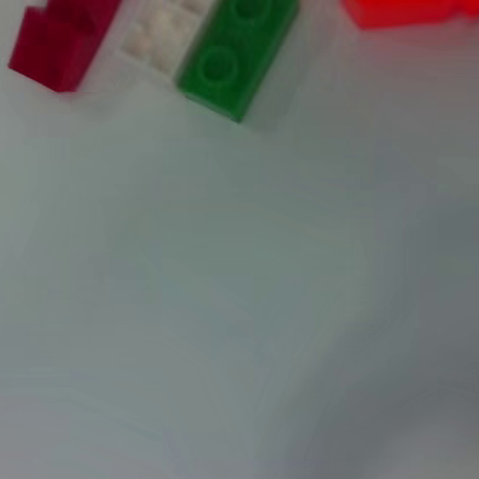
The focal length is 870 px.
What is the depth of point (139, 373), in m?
0.209
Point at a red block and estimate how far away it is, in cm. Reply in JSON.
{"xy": [62, 36], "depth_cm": 20.8}
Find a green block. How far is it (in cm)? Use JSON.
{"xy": [230, 59], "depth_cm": 20.0}
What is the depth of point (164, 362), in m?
0.208
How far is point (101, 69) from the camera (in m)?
0.217
